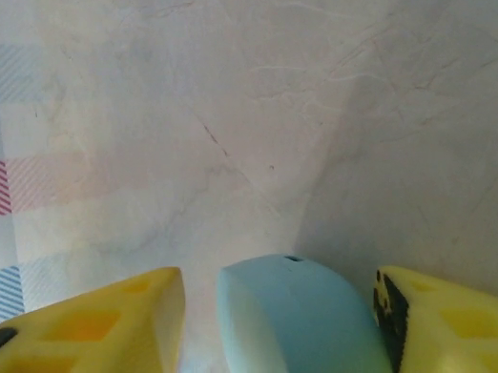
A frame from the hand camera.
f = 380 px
Operator: How far do I need to slide sideways to line up with the light-blue case at x=297, y=317? Answer in meters. Answer in a sentence.
Robot: For the fingers to line up with the light-blue case at x=297, y=317, the hand should shift 0.004 metres right.
